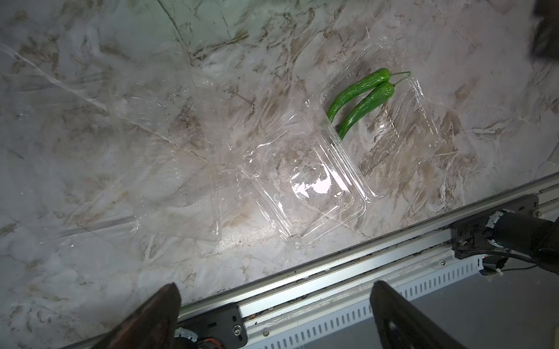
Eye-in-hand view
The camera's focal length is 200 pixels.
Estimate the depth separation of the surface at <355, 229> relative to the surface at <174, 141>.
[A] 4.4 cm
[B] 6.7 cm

B

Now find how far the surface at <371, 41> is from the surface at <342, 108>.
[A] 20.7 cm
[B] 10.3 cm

B

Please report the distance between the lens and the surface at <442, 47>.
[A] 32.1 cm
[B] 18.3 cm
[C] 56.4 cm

A

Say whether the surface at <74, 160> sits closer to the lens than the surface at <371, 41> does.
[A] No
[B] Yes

B

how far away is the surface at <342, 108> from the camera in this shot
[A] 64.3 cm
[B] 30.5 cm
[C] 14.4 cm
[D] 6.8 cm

B

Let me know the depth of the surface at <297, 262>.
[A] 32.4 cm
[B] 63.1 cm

A

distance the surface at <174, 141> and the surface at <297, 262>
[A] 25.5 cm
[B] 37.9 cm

A

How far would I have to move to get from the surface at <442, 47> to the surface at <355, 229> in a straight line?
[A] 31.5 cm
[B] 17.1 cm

A

